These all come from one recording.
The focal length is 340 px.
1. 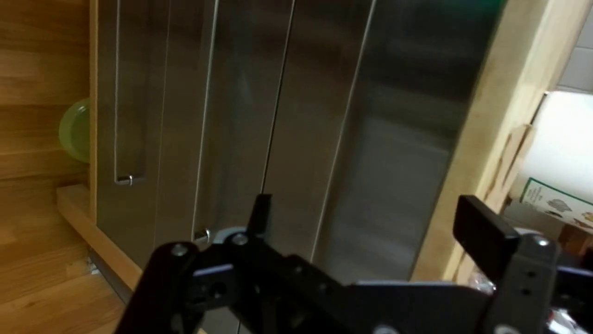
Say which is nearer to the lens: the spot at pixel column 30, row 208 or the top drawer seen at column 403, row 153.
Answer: The top drawer seen at column 403, row 153
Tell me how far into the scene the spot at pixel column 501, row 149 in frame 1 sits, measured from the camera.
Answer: Around 252mm
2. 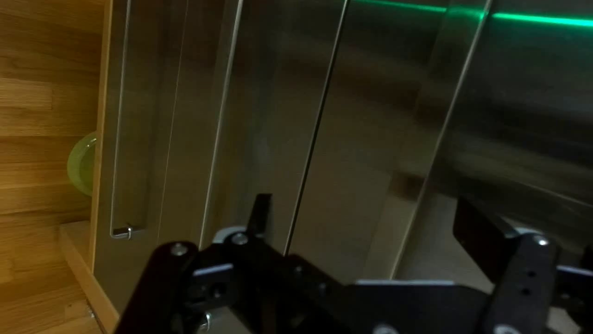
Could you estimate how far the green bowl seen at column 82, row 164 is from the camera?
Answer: Around 775mm
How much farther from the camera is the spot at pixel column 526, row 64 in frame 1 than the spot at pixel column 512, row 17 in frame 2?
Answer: 41mm
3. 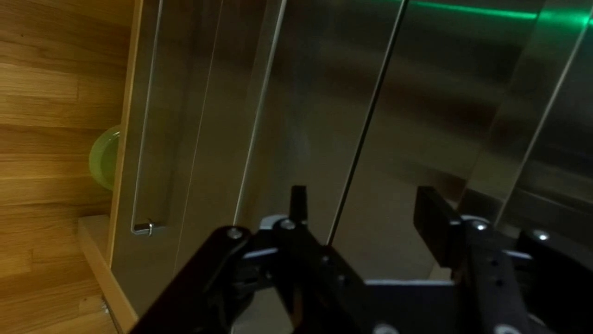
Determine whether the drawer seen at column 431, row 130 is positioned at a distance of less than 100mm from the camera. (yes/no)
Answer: No
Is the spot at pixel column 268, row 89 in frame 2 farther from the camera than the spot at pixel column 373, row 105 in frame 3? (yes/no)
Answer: Yes
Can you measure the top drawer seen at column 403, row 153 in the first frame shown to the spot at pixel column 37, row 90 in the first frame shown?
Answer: Around 844mm
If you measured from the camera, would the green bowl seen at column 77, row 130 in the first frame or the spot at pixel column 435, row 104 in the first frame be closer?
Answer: The spot at pixel column 435, row 104 in the first frame
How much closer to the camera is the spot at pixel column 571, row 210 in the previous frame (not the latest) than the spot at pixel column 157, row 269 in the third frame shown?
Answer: 342mm
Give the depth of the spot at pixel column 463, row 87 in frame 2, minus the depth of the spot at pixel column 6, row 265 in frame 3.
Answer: -550mm
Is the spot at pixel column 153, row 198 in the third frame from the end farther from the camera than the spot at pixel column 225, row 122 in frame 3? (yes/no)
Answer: Yes
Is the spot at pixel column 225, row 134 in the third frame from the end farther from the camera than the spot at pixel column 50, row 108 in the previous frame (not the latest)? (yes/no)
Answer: No
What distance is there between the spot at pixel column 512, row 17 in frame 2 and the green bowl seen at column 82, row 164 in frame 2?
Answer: Around 854mm
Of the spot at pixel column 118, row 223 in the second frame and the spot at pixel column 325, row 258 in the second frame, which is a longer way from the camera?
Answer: The spot at pixel column 118, row 223 in the second frame
